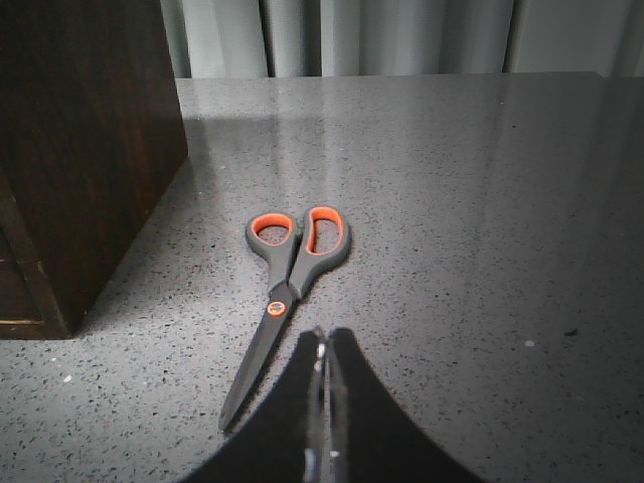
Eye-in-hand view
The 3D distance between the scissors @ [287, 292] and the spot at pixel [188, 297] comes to 6.5 cm.
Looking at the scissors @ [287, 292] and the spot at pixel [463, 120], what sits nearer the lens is the scissors @ [287, 292].
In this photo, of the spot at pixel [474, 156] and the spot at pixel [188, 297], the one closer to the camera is the spot at pixel [188, 297].
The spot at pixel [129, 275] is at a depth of 33.7 cm.
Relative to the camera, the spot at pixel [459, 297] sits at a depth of 31.4 cm.
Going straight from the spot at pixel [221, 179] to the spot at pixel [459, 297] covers 24.4 cm.
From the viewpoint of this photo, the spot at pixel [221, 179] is 45.2 cm away.
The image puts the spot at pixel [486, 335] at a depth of 28.6 cm.
